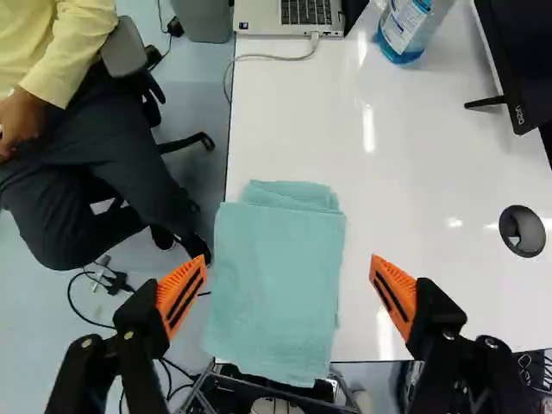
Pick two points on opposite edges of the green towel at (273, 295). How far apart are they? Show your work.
Actual size ≈ 27.9 cm
Edges: (265, 376), (285, 181)
Size in pixels = √((285 - 265)² + (376 - 181)²) = 196 px
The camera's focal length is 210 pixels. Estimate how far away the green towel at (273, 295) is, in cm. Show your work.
Depth = focal length · actual size / size in pixels = 210 · 27.9 / 196 = 29.9 cm
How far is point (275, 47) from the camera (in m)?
0.407
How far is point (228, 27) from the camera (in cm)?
123.9
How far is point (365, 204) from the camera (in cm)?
34.0
